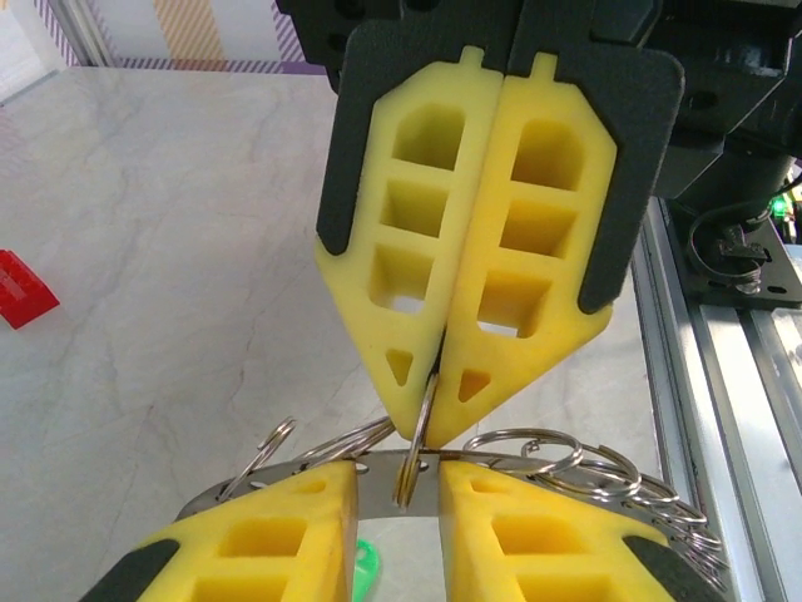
- Distance of the small red toy block at (x=26, y=297) from the lens, in millimetres? Just the number.
= 331
- Is the small red toy block at (x=26, y=297) left or right of the robot hand?
= left
